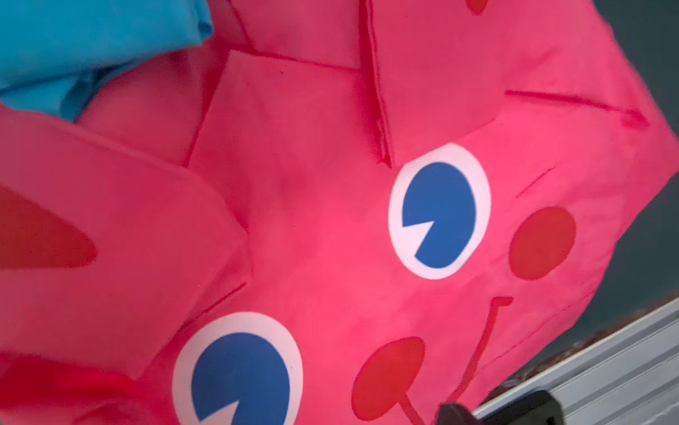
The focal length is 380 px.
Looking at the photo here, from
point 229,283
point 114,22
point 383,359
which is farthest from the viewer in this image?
point 383,359

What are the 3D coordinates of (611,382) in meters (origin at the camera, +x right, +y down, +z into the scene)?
(0.174, 0.105, 0.281)

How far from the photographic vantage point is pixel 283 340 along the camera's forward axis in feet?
0.52

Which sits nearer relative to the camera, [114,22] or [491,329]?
[114,22]

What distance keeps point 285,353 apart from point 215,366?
1.22 inches

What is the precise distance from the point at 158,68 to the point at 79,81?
0.91 inches

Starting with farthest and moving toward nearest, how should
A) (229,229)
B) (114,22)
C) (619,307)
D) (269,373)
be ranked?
(619,307)
(269,373)
(229,229)
(114,22)

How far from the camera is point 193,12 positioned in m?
0.10

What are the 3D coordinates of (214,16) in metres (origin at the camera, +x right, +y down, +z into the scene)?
(-0.040, -0.057, 0.114)

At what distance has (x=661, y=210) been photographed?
0.24 m

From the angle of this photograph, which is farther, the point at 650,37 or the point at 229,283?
the point at 650,37

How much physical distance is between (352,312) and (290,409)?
0.173 feet

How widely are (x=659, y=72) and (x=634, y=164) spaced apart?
0.04 meters

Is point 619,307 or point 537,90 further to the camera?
point 619,307

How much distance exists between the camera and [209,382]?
0.480 ft

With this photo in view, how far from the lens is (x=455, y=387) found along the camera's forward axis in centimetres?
21.7

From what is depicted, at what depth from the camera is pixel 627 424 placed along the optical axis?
0.30m

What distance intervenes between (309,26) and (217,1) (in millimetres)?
30

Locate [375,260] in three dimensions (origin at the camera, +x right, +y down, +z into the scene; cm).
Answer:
(1.4, 1.9, 16.8)

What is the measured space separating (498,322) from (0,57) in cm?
23.3

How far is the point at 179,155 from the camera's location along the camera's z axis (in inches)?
4.59

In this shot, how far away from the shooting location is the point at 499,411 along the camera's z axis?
25.4 centimetres

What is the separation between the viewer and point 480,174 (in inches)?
6.89
